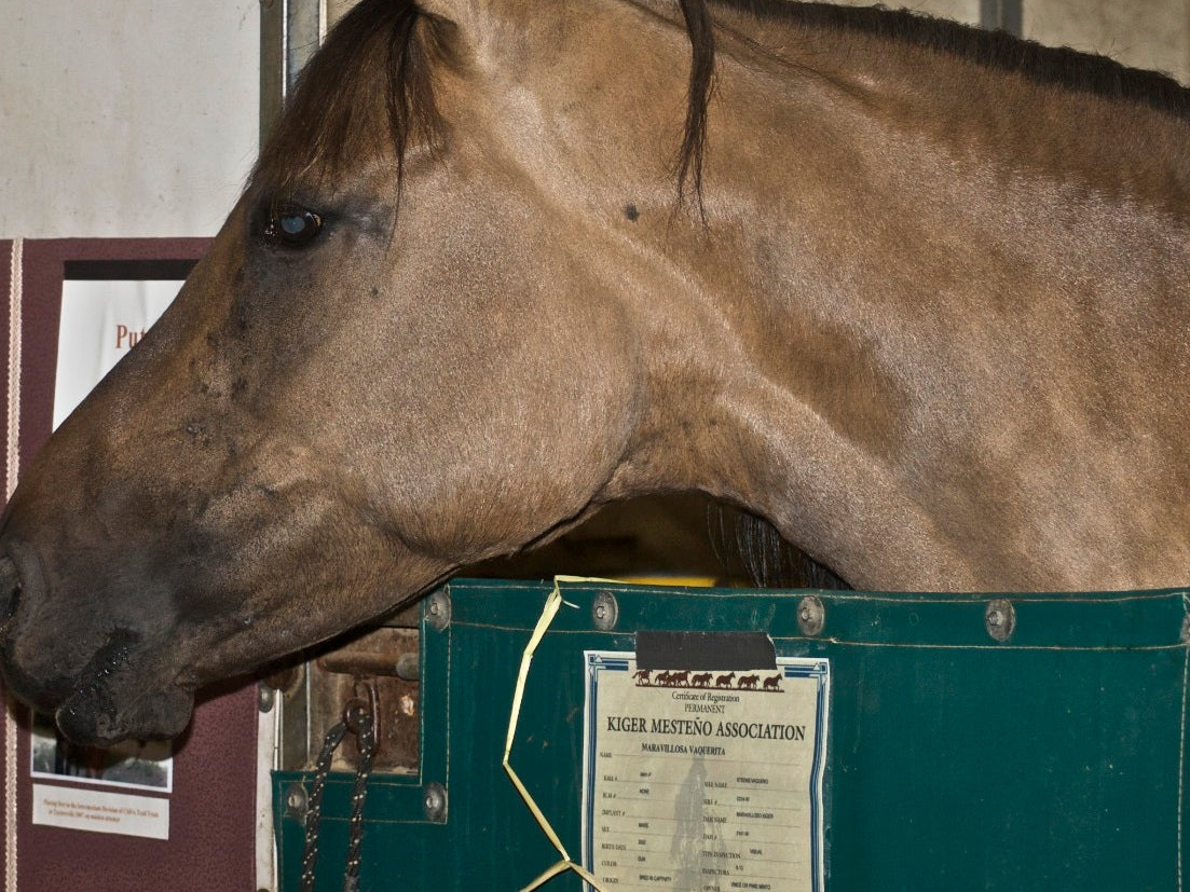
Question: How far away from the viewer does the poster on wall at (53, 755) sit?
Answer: I'd estimate 1.99 m.

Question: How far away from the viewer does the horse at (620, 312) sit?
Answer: I'd estimate 1.61 m.

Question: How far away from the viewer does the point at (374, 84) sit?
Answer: I'd estimate 1.64 m.

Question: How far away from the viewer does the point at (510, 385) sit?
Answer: I'd estimate 1.61 m.

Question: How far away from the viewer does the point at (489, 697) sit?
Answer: I'd estimate 1.65 m.

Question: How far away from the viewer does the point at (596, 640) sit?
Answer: I'd estimate 1.59 m.

